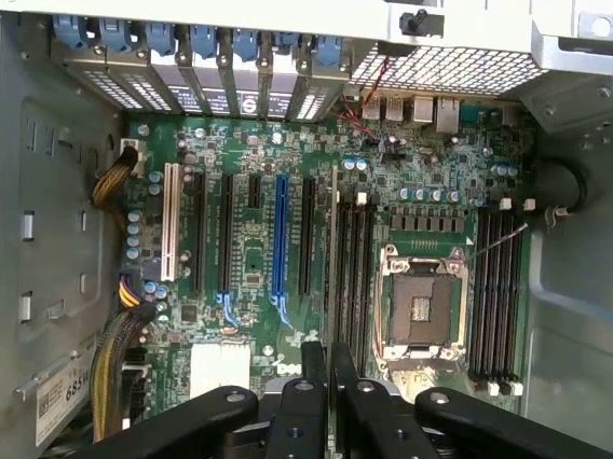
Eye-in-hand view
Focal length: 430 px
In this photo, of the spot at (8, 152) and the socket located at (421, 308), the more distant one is the socket located at (421, 308).
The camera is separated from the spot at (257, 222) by 33 cm.
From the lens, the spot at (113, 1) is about 16 cm away.
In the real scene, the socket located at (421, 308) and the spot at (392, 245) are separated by 6 cm, point to point.
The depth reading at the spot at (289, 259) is 33 cm.
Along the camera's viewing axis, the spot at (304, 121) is 32 cm out.
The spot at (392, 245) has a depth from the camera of 34 cm.
